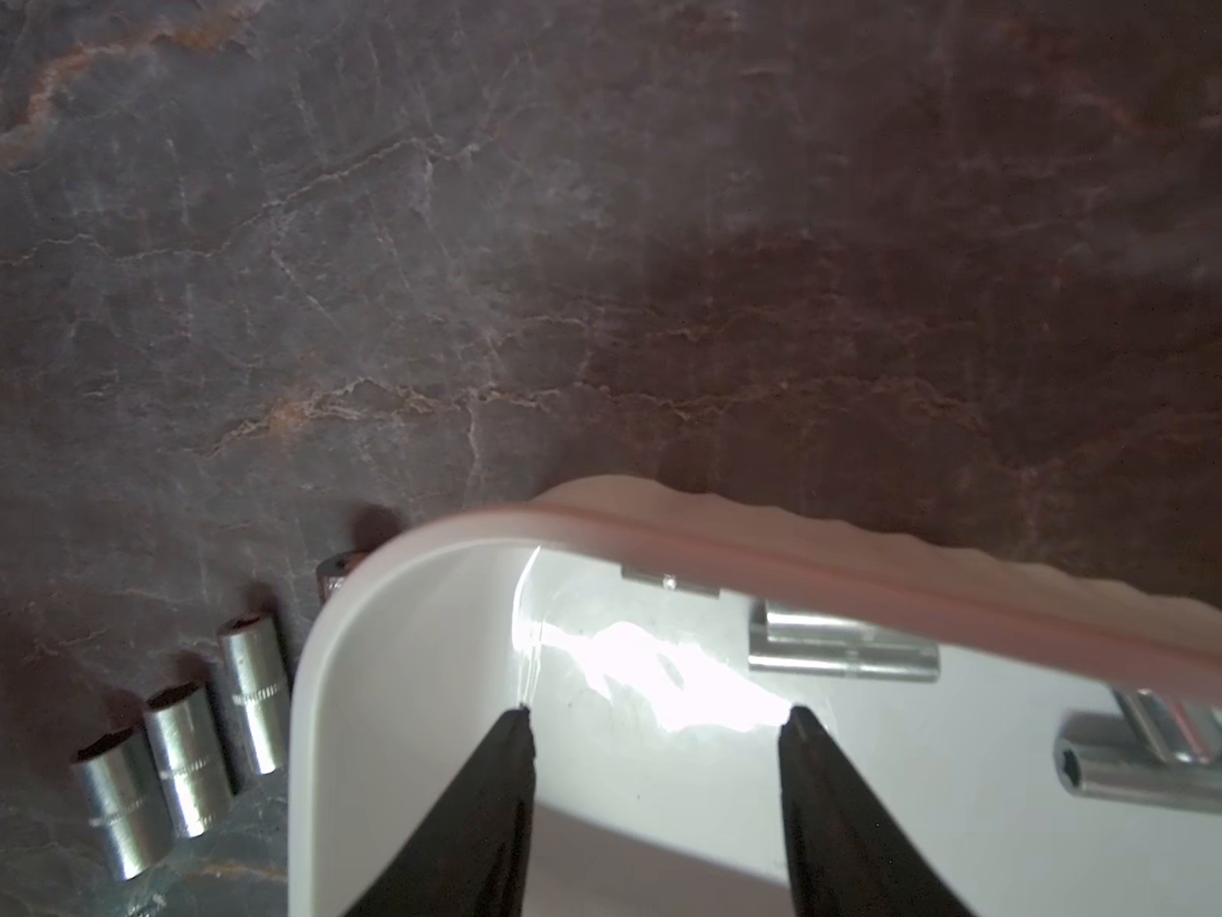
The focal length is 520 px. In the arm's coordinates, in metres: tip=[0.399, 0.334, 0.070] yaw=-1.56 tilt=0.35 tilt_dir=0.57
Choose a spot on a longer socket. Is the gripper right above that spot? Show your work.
Longer socket: pixel (1182, 786)
Going straight down, the gripper lands at: (687, 609)
Offset right in the image ≈ 0.118 m
Offset up in the image ≈ -0.025 m
Image right, in the arm's axes = (cos(yaw), sin(yaw)) = (cos(-1.56), sin(-1.56)) = (0.011, -1.000)
Image up, in the arm's axes = (-sin(yaw), cos(yaw)) = (1.000, 0.011)
Move = offset right × image right + offset up × image up = 0.118 × (0.011, -1.000) + (-0.025) × (1.000, 0.011) = (-0.024, -0.118) m
Target = tip + move = (0.399, 0.334) + (-0.024, -0.118) = (0.375, 0.216) m
Distance to move = √((-0.024)² + (-0.118)²) = 0.120 m
Lined up (within 0.02 m)? 0.120 ≥ 0.02, so no
